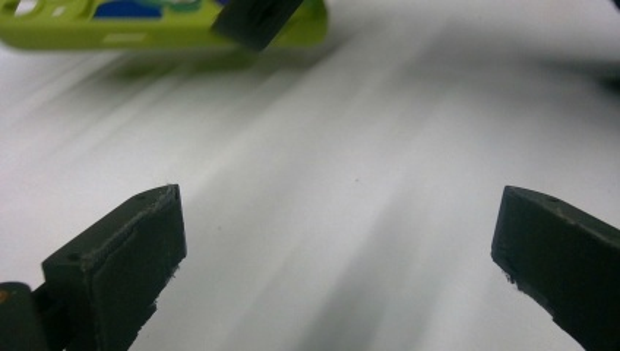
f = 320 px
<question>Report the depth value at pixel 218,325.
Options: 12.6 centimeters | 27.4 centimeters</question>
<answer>12.6 centimeters</answer>
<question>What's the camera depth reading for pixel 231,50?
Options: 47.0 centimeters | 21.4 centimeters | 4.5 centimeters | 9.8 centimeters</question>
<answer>21.4 centimeters</answer>
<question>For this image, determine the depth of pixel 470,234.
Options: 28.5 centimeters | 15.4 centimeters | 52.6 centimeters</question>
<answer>15.4 centimeters</answer>
